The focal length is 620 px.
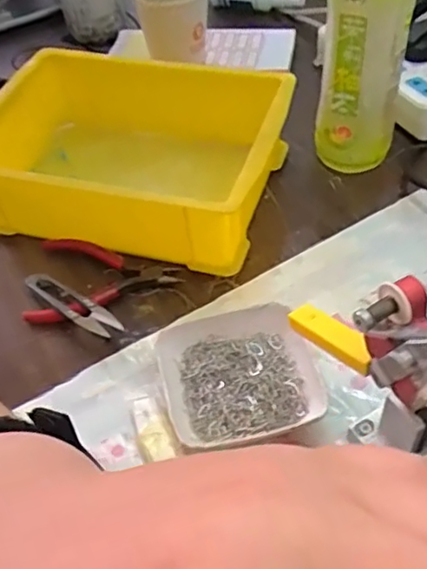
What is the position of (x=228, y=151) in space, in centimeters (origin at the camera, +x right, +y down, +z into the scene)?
(1.4, -12.2, 57.5)

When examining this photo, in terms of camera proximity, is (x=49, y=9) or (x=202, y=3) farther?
(x=49, y=9)

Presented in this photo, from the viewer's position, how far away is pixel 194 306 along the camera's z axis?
458mm

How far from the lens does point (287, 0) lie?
0.759m

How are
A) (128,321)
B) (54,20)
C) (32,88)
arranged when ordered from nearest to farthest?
1. (128,321)
2. (32,88)
3. (54,20)

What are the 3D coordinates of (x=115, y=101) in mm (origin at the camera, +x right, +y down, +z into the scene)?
(-95, -177, 611)

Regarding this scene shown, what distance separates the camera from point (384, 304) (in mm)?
264

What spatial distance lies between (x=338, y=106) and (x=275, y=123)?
6.0cm

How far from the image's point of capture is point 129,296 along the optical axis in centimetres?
47.0

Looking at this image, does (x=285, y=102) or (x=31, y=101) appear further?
(x=31, y=101)

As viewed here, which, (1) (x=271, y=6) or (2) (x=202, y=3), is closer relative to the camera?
(2) (x=202, y=3)

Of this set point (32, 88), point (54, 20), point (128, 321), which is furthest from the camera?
point (54, 20)

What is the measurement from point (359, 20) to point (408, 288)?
27.0 cm

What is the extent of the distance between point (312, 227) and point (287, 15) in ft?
1.197

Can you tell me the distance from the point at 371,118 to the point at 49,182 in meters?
0.264

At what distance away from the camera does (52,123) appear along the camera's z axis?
0.606 metres

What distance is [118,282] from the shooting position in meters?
0.471

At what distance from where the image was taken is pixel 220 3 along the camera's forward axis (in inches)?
30.52

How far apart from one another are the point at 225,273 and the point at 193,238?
4.1 centimetres

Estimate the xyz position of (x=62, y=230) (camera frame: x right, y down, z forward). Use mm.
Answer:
(-121, -43, 499)

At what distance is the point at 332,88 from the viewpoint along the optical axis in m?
0.503

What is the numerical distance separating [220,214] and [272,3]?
17.45 inches

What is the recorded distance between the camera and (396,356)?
25.2cm
